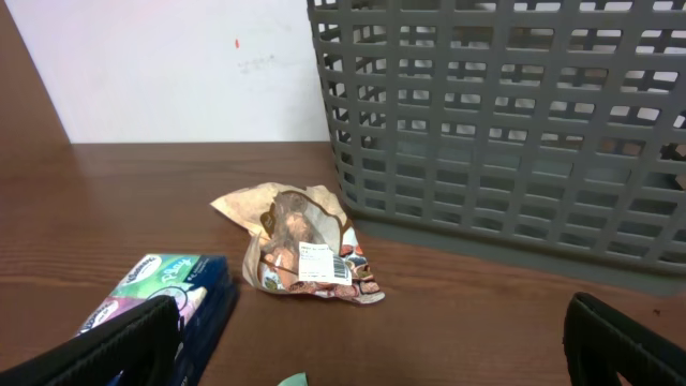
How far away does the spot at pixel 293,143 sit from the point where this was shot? Approx. 24.6 in.
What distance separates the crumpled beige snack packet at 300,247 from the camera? Approx. 12.8 in.
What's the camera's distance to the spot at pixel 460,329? Approx. 11.2 in.
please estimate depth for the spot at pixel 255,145 Approx. 24.6 in.
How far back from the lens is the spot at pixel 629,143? Approx. 8.7 in.
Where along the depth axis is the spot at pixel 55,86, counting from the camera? Approx. 23.8 in.
